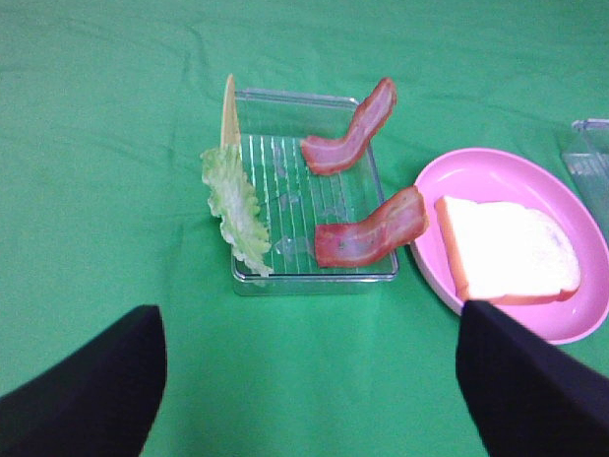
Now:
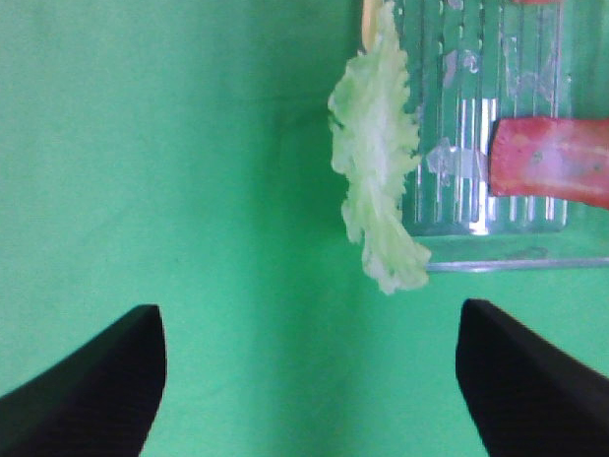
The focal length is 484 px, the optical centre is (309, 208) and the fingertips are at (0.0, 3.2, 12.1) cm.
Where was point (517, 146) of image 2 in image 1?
[328, 238]
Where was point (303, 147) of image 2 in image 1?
[198, 239]
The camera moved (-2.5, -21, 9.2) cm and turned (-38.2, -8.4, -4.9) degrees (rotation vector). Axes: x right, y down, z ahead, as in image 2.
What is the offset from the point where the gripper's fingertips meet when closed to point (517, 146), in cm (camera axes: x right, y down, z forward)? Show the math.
Match in image 1: (328, 238)
Lens distortion: small
Corrected for the turn = (328, 238) rotated by (38.2, 8.4, 4.9) degrees = (428, -124)
Parallax in y = -124 - 146 = -270 px
Pixels from centre = -124 - 208 = -332 px
Depth = (focal length * move down - pixels from centre * move ahead) / parallax = (484 * (-21) - (-332) * 9.2) / (-270) = (-10164 - (-3054.4)) / (-270) = -7109.6 / (-270) = 26.3 cm
Right of the camera = (x - centre x) * depth / focal length = (517 - 309) * 26.3 / 484 = 11.3 cm
Down from the camera = (y - centre y) * depth / focal length = (146 - 208) * 26.3 / 484 = -3.4 cm
Offset = (right, down, depth) - fingertips = (11.3, -3.4, 26.3) - (0.0, 3.2, 12.1) = (11.3, -6.6, 14.2) cm
Between the fingers? no
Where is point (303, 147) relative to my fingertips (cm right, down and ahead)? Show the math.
Match in image 1: (198, 239)
Lens distortion: small
Corrected for the turn = (198, 239) rotated by (38.2, 8.4, 4.9) degrees = (271, -131)
Parallax in y = -131 - 147 = -278 px
Pixels from centre = -131 - 208 = -339 px
Depth = (focal length * move down - pixels from centre * move ahead) / parallax = (484 * (-21) - (-339) * 9.2) / (-278) = (-10164 - (-3118.8)) / (-278) = -7045.2 / (-278) = 25.3 cm
Right of the camera = (x - centre x) * depth / focal length = (303 - 309) * 25.3 / 484 = -0.3 cm
Down from the camera = (y - centre y) * depth / focal length = (147 - 208) * 25.3 / 484 = -3.2 cm
Offset = (right, down, depth) - fingertips = (-0.3, -3.2, 25.3) - (0.0, 3.2, 12.1) = (-0.3, -6.4, 13.2) cm
Between the fingers? no
